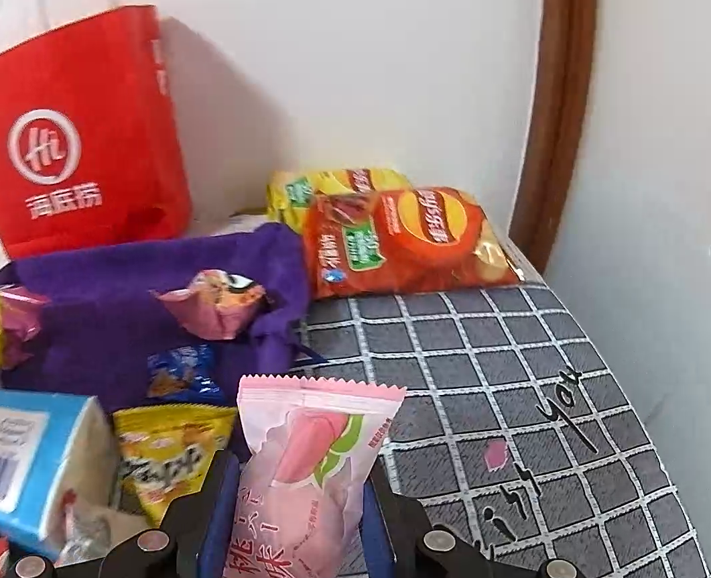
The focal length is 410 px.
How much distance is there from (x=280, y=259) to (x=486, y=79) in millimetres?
372

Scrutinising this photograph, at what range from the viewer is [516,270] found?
0.376 meters

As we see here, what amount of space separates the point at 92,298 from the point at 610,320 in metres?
0.595

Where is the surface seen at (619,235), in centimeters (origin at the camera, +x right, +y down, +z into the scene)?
(32.5, -7.9, 43.1)

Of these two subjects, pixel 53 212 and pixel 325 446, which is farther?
pixel 53 212

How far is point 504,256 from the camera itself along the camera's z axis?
0.375m

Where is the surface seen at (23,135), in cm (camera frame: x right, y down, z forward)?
(-31.6, -17.3, 29.3)

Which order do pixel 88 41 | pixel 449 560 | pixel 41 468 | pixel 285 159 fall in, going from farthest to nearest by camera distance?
pixel 285 159, pixel 88 41, pixel 41 468, pixel 449 560

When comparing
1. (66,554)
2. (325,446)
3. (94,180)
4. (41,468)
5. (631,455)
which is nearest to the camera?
(325,446)

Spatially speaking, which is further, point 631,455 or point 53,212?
point 53,212

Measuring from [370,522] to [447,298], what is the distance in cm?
29.5

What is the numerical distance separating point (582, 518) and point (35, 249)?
57.2cm

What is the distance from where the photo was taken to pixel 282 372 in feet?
0.810

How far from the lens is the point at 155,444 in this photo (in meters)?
0.166

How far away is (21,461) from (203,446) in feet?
0.342

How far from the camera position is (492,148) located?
539mm

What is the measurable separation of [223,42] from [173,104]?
95 mm

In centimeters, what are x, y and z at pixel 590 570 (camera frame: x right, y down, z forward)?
(14.6, 15.2, 16.9)

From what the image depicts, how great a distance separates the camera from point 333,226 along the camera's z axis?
1.178ft

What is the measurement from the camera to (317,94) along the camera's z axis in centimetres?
45.7

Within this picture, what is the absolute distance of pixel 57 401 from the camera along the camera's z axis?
183 millimetres

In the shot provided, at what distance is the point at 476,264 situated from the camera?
1.198 feet
